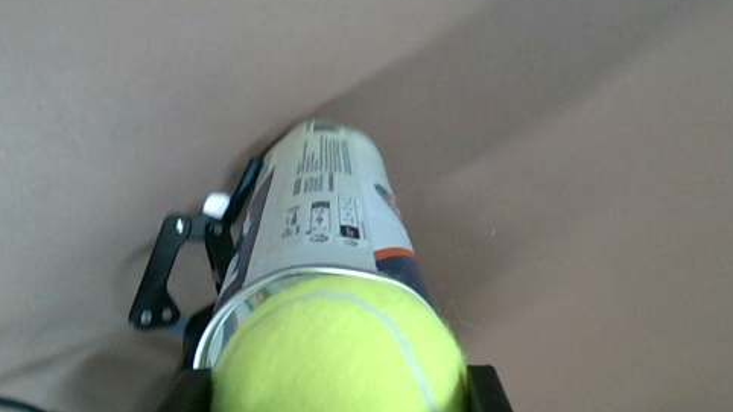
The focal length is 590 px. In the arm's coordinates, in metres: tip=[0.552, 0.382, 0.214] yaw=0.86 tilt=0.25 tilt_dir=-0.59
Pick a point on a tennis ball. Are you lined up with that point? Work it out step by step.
Tennis ball: pixel (338, 408)
Going straight down, the gripper lands at: (340, 388)
Error right in the picture: about 0.001 m
Error up in the picture: about 0.021 m (measured parallel to the ground, though from here the point appears below the landing spot)
Picture right, in the arm's axes = (cos(yaw), sin(yaw)) = (cos(0.86), sin(0.86)) = (0.652, 0.758)
Picture up, in the arm's axes = (-sin(yaw), cos(yaw)) = (-0.758, 0.652)
Move = error right * picture right + error up * picture up = 0.001 * (0.652, 0.758) + 0.021 * (-0.758, 0.652) = (-0.015, 0.014) m
New position = tip + move = (0.552, 0.382) + (-0.015, 0.014) = (0.537, 0.396) m
Length of the move = sqrt((-0.015)^2 + 0.014^2) = 0.021 m
Lined up (within 0.02 m)? 0.021 >= 0.02, so no
